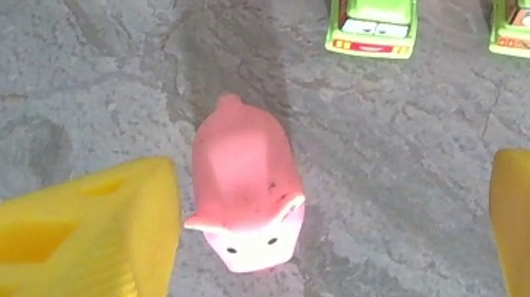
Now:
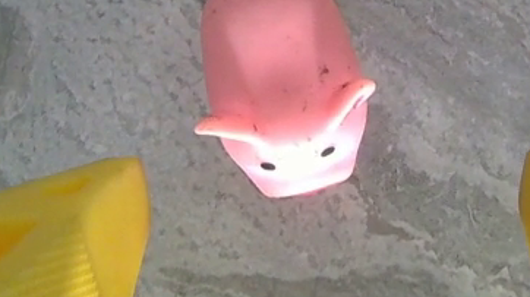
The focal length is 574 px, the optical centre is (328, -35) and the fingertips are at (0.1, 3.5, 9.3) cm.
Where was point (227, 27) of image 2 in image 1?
[209, 153]
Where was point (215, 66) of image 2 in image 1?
[200, 180]
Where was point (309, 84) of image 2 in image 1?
[261, 194]
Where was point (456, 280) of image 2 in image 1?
out of view
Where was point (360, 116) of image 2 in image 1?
[298, 216]
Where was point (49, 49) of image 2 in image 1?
[84, 157]
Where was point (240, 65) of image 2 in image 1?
[216, 180]
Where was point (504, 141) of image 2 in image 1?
[404, 235]
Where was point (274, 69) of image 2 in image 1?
[238, 183]
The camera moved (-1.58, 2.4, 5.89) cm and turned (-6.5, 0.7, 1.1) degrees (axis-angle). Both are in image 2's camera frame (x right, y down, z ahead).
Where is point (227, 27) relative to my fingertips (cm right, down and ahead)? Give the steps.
Match in image 1: (209, 153)
Lens distortion: small
Corrected for the turn = (209, 153) rotated by (6.5, -0.7, -1.1) degrees = (208, 86)
Disparity in y = 86 - 27 = 59 px
Pixels from centre = 86 - (-35) = 121 px
Depth = (focal length · move down - pixels from centre · move ahead) / disparity = (574 · 2.4 - 121 · 5.89) / 59 = (1377.6 - 712.69) / 59 = 664.91 / 59 = 11.3 cm
Right of the camera = (x - centre x) · depth / focal length = (227 - 328) · 11.3 / 574 = -2.0 cm
Down from the camera = (y - centre y) · depth / focal length = (27 - (-35)) · 11.3 / 574 = 1.2 cm
From the fingertips = (right, down, depth) - fingertips = (-2.0, 1.2, 11.3) - (0.1, 3.5, 9.3) = (-2.1, -2.3, 2.0) cm
Would closing now pinch that exact spot? no
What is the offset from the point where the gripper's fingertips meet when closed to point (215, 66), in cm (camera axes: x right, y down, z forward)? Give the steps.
Match in image 1: (200, 180)
Lens distortion: small
Corrected for the turn = (200, 180) rotated by (6.5, -0.7, -1.1) degrees = (201, 111)
Disparity in y = 111 - 66 = 45 px
Pixels from centre = 111 - (-35) = 146 px
Depth = (focal length · move down - pixels from centre · move ahead) / disparity = (574 · 2.4 - 146 · 5.89) / 45 = (1377.6 - 859.94) / 45 = 517.66 / 45 = 11.5 cm
Right of the camera = (x - centre x) · depth / focal length = (215 - 328) · 11.5 / 574 = -2.3 cm
Down from the camera = (y - centre y) · depth / focal length = (66 - (-35)) · 11.5 / 574 = 2.0 cm
From the fingertips = (right, down, depth) - fingertips = (-2.3, 2.0, 11.5) - (0.1, 3.5, 9.3) = (-2.4, -1.5, 2.2) cm
Would closing now pinch that exact spot? no
